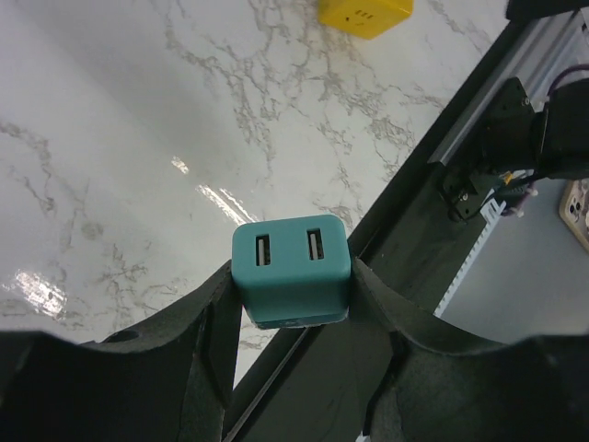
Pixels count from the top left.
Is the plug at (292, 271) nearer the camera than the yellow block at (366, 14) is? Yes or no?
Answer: yes
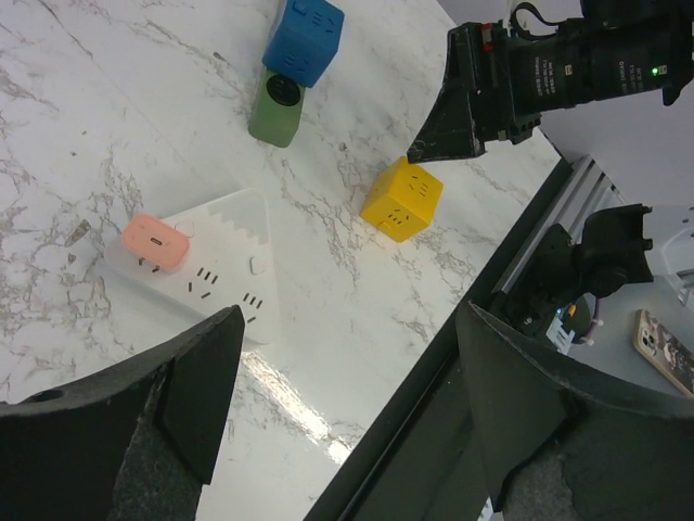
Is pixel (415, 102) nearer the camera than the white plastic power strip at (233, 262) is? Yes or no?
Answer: no
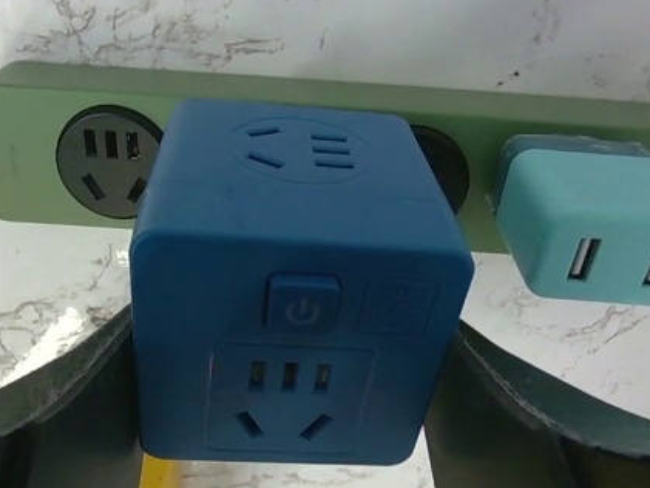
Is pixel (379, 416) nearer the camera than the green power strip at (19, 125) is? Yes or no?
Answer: yes
